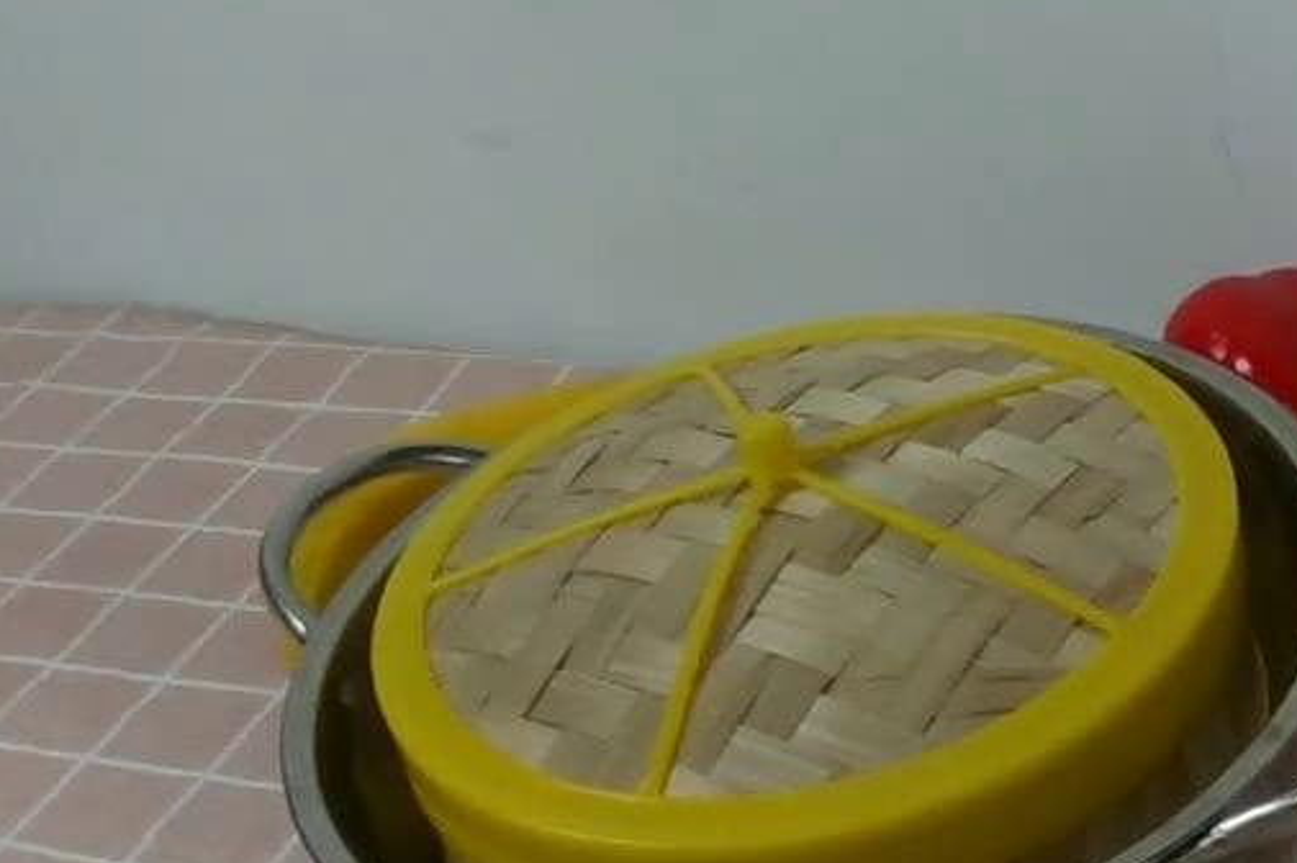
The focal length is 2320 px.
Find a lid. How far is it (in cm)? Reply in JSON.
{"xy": [815, 612], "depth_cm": 53.8}
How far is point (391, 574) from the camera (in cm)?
60.7
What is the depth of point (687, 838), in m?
0.503
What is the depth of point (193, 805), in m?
0.702
